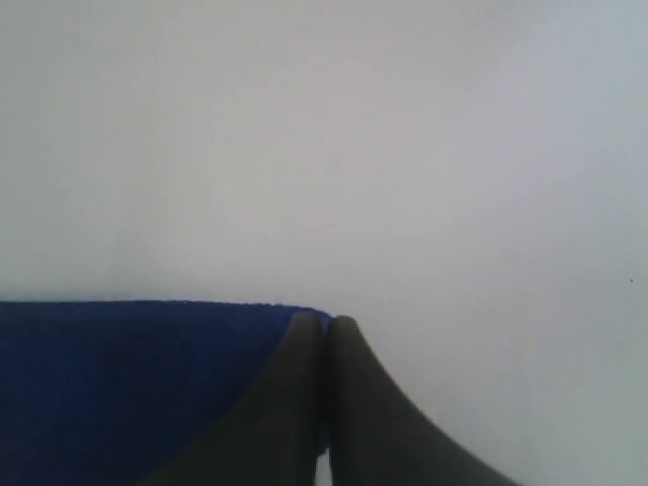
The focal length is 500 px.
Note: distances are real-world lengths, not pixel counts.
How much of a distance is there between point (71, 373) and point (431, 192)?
0.16m

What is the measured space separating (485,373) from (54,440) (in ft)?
0.52

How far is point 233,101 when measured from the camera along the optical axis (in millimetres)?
225

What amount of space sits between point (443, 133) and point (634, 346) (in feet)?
0.41

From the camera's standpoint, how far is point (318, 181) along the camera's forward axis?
0.717ft

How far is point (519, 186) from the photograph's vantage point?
23.8 centimetres

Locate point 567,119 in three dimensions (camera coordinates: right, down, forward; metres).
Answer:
(0.125, -0.052, 0.258)

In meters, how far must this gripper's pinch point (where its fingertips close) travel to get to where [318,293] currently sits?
0.08

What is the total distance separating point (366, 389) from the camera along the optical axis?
0.08 metres

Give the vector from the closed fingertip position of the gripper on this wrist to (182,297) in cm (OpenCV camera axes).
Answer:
(-5.3, -0.3, 7.0)

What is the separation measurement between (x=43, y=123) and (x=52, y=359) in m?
0.10

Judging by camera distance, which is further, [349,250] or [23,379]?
[349,250]

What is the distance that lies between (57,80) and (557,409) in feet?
0.81

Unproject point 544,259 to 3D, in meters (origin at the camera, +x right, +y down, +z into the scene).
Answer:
(0.099, 0.017, 0.226)

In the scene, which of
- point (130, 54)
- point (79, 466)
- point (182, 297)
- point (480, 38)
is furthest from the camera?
point (480, 38)

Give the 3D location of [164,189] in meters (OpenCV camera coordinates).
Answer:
(-0.065, -0.013, 0.204)

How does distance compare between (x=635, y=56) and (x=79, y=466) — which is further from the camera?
(x=635, y=56)

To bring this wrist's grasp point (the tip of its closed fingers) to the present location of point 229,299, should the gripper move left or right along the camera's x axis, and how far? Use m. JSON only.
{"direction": "left", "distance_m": 0.036}

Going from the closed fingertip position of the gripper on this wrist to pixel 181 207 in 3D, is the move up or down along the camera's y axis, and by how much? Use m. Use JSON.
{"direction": "up", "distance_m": 0.038}

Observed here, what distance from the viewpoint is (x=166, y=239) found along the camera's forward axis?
197 mm

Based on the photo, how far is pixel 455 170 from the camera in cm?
23.4

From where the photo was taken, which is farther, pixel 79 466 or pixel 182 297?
pixel 182 297

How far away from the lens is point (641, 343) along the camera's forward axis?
0.720ft

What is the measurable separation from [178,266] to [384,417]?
13.6 cm

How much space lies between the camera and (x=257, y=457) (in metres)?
0.06

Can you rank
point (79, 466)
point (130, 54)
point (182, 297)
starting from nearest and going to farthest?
point (79, 466), point (182, 297), point (130, 54)

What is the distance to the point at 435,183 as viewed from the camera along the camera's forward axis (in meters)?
0.23
